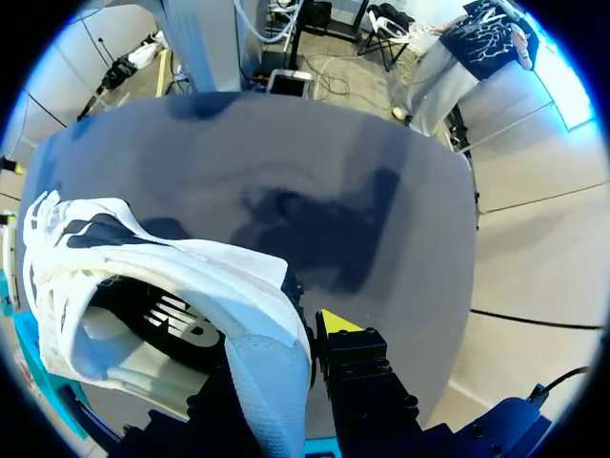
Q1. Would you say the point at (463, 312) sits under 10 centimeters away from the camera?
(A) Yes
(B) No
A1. (B)

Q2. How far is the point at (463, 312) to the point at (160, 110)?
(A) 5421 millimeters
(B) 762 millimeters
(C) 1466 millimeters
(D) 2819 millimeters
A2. (B)

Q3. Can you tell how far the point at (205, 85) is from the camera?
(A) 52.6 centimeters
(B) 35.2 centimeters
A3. (A)

